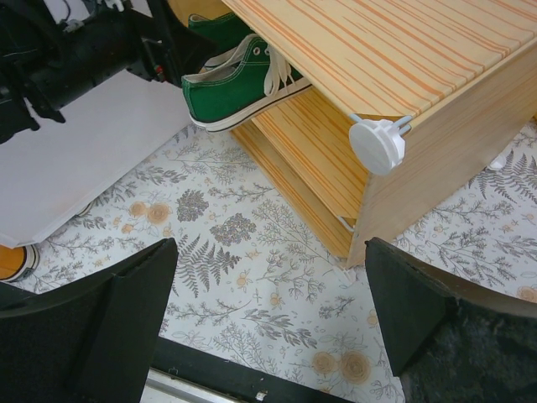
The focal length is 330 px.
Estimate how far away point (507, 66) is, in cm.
22.0
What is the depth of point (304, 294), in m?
0.47
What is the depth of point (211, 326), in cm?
47.1
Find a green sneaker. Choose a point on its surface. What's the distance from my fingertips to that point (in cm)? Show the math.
Where the fingertips would meet: pixel (269, 246), depth: about 14.9 cm
Green sneaker: pixel (226, 96), depth: about 39.9 cm
Ahead = object depth - fingertip depth = 39.9 - 14.9 = 25.0 cm
Right of the fingertips: about -5.4 cm
Down from the fingertips: about -15.2 cm
Straight-line distance = sqrt(ahead^2 + right^2 + down^2) = sqrt(25.0^2 + (-5.4)^2 + (-15.2)^2) = 29.8 cm
